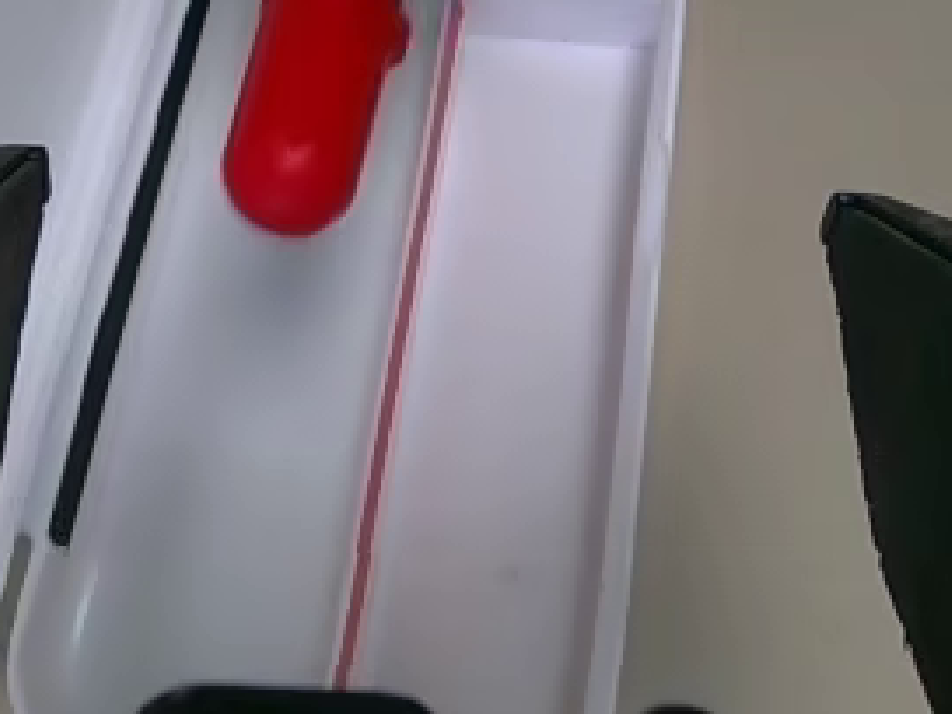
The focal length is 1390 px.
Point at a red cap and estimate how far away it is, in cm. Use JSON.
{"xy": [334, 29], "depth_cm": 18.9}
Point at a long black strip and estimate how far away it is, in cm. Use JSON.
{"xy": [85, 432], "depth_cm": 22.5}
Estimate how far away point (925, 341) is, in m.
0.10
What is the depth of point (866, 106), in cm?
23.5
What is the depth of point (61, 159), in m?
0.23
